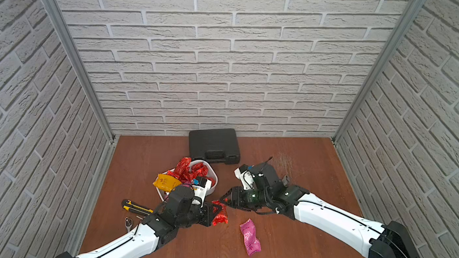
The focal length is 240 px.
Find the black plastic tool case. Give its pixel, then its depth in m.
(208, 145), 1.177 m
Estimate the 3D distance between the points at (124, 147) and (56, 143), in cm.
37.4
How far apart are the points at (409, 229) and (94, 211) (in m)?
1.169
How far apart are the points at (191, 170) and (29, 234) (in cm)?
59.4
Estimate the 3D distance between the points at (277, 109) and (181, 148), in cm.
50.5
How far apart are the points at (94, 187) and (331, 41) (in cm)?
116.0
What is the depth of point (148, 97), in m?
1.090
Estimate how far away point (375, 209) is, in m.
0.980
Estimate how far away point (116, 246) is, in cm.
50.6
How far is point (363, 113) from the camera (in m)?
1.071
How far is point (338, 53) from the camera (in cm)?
92.7
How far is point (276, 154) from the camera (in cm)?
116.7
